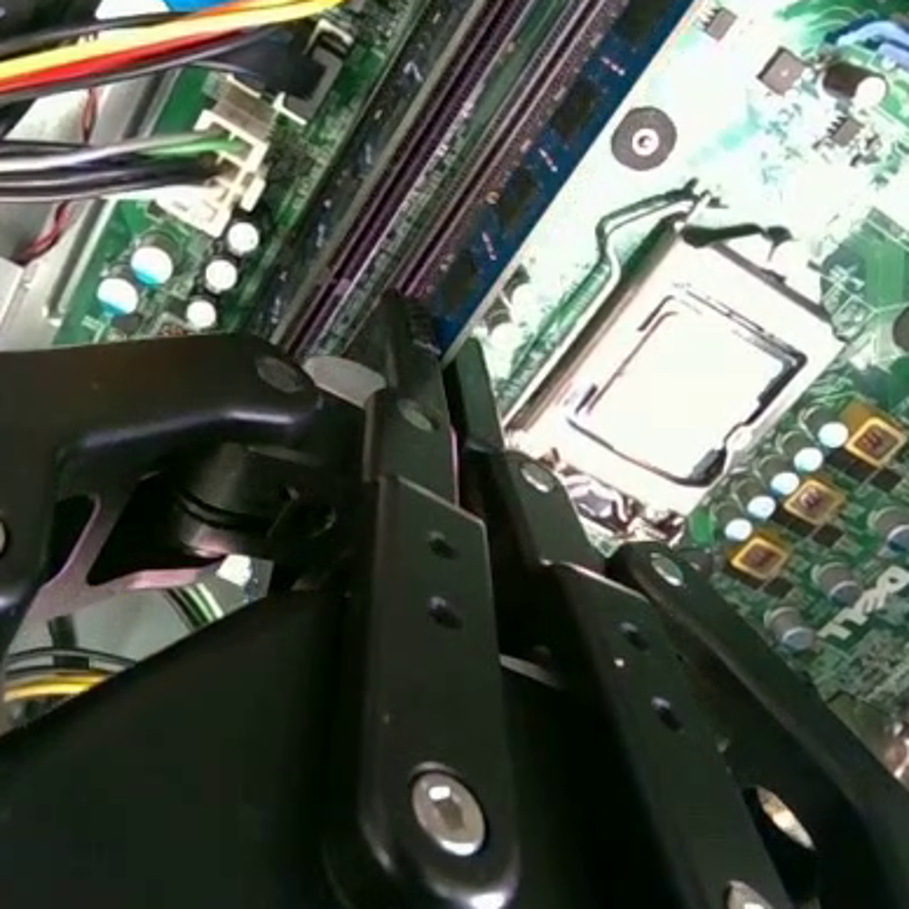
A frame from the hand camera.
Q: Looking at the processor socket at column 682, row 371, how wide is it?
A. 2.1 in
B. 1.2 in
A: A. 2.1 in
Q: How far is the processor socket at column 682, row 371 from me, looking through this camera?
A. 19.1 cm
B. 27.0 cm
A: A. 19.1 cm
